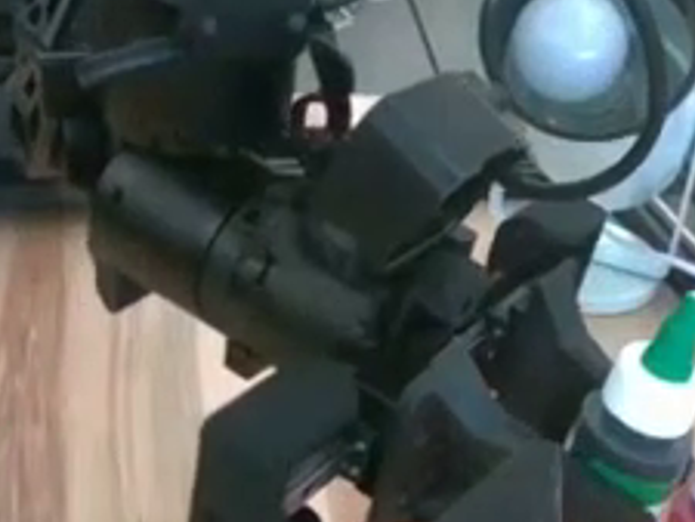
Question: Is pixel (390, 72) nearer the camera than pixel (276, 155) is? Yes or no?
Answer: No

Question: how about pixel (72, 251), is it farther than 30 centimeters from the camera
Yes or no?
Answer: Yes

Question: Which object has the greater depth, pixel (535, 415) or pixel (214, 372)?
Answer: Pixel (214, 372)

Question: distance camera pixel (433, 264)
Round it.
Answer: About 31 centimeters

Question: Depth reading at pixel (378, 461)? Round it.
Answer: About 28 centimeters

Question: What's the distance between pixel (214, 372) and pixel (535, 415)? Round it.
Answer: About 20 centimeters

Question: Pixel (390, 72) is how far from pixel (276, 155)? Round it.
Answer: About 282 centimeters

